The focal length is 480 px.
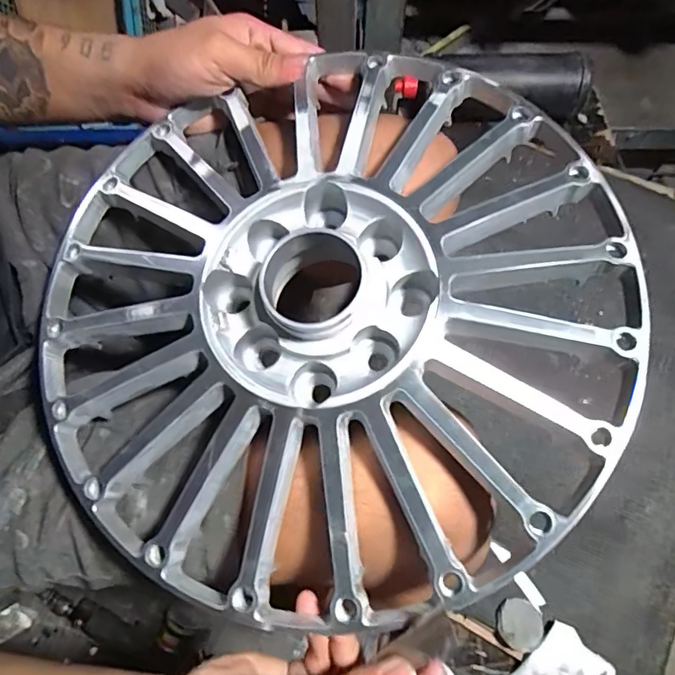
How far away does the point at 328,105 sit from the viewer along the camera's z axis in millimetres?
373

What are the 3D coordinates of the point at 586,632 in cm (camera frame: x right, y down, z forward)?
(26.5, 31.4, 50.7)

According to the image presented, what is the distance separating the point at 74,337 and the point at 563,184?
0.321 metres

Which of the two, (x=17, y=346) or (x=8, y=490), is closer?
(x=8, y=490)

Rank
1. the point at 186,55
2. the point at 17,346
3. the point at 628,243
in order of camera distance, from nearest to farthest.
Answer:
the point at 628,243 → the point at 186,55 → the point at 17,346

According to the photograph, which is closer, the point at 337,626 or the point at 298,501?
the point at 337,626

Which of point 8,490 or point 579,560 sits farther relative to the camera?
point 579,560

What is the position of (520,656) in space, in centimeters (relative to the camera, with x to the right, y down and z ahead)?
(19.6, 34.1, 51.0)

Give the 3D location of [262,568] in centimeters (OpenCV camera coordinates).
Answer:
(-4.0, 12.4, 25.5)

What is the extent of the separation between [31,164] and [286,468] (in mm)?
341

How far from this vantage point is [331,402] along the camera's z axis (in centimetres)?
26.2

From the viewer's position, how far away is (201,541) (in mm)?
286

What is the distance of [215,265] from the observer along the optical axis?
11.70 inches

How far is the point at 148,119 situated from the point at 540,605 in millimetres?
597

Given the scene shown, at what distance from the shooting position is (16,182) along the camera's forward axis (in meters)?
0.383

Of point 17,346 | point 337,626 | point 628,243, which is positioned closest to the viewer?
point 337,626

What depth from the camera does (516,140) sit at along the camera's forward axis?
0.309m

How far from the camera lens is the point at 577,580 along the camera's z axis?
518 millimetres

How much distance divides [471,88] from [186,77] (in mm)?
192

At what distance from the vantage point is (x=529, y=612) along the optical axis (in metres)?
0.508

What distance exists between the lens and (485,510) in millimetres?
281

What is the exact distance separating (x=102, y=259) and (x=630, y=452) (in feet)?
1.855

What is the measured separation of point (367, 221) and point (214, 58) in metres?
0.150
